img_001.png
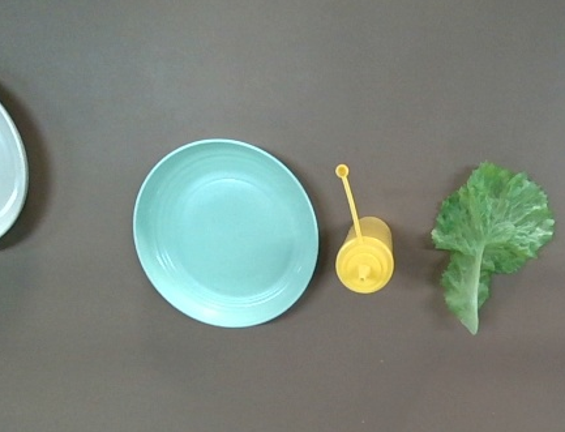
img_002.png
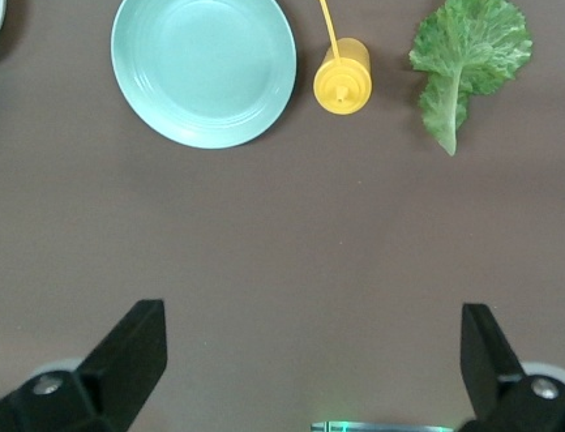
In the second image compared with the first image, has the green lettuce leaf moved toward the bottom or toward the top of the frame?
toward the top
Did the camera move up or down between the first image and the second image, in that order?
down
